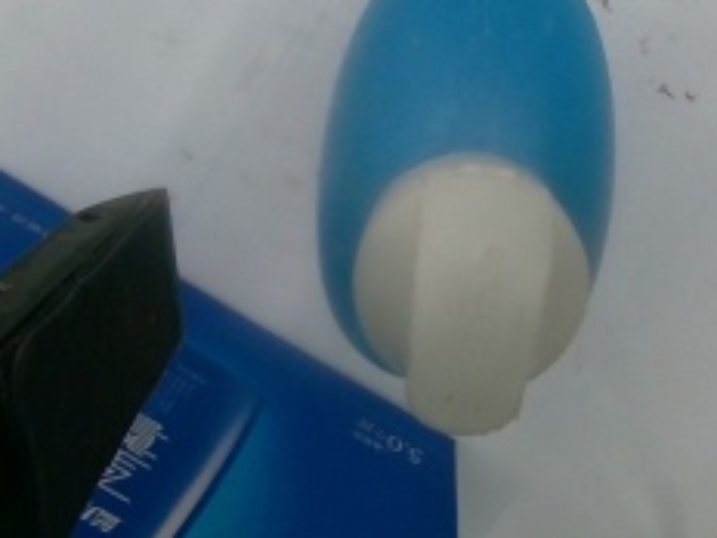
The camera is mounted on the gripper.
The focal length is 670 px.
Q: Is the white cap near (474, 267)'s width under 0.64 inches? Yes or no?
A: no
Q: distance camera the bottle near (465, 199)
A: 3.6 inches
